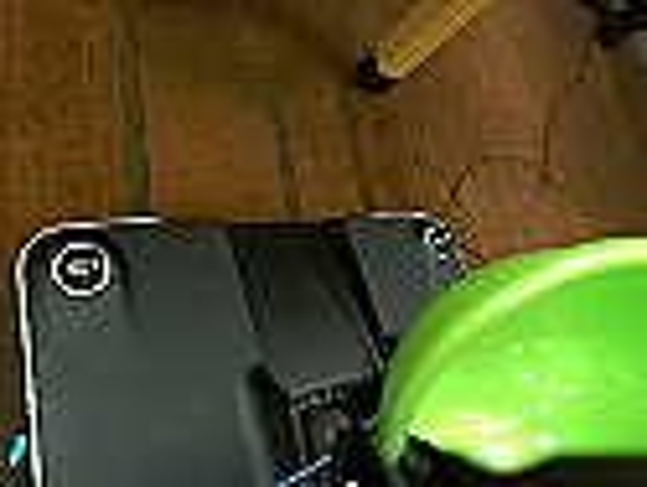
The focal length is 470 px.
Which is nearer in depth, pixel (261, 189) or pixel (608, 95)?
Answer: Between pixel (261, 189) and pixel (608, 95), the one closer to the camera is pixel (261, 189).
Which is nearer in depth, pixel (69, 230) or pixel (137, 23)?
Answer: Between pixel (69, 230) and pixel (137, 23), the one closer to the camera is pixel (69, 230).
Which is nearer in depth, pixel (28, 246) or pixel (271, 111)?
Answer: Between pixel (28, 246) and pixel (271, 111), the one closer to the camera is pixel (28, 246).
Tell me how far into the scene pixel (2, 111) sits, measured from the camera.
Answer: The distance from the camera to pixel (2, 111) is 714 millimeters.
How far apart are pixel (608, 95) and pixel (2, 111) in real space, point to point?
Answer: distance from pixel (608, 95) to pixel (2, 111) is roughly 2678 millimeters
How far apart are pixel (271, 111) and pixel (69, 230) in real space, point to point?
Answer: Pixel (69, 230) lies at a distance from pixel (271, 111) of about 676 millimeters.
